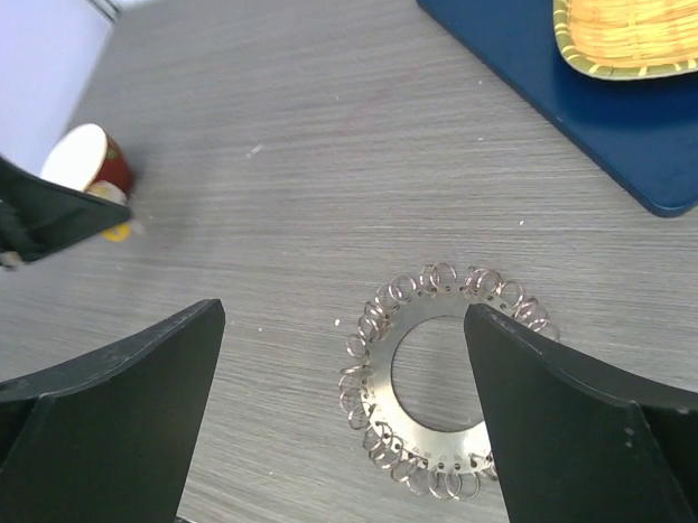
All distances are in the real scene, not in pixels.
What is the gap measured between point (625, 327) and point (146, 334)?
300mm

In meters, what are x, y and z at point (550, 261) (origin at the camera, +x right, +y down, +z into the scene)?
(0.151, 0.000, 0.326)

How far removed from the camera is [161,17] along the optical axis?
0.713m

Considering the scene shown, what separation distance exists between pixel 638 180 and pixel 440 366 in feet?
0.648

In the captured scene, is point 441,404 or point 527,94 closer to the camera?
point 441,404

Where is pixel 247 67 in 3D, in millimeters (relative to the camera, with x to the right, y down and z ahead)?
(-133, -252, 567)

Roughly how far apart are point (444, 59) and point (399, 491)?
0.392 m

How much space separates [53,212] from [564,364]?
1.213 feet

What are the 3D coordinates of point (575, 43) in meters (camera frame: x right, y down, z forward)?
(0.182, -0.176, 0.350)

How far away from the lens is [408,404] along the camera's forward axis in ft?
1.090

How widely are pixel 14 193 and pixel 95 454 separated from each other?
32.1 centimetres

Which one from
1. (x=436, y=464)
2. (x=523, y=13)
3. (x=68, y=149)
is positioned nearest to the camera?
(x=436, y=464)

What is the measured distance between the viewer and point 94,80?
2.402 ft

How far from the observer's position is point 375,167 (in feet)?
1.390

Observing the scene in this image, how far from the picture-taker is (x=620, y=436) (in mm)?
64

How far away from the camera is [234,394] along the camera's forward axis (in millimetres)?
398

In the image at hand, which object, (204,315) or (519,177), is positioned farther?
(519,177)

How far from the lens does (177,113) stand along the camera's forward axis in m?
0.593

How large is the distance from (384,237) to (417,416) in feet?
0.500

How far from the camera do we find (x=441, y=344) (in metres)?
0.338

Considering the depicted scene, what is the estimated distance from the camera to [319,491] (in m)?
0.336

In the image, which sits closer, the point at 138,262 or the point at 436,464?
the point at 436,464

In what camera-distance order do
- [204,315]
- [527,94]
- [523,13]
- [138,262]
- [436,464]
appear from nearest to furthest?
[204,315] < [436,464] < [527,94] < [523,13] < [138,262]
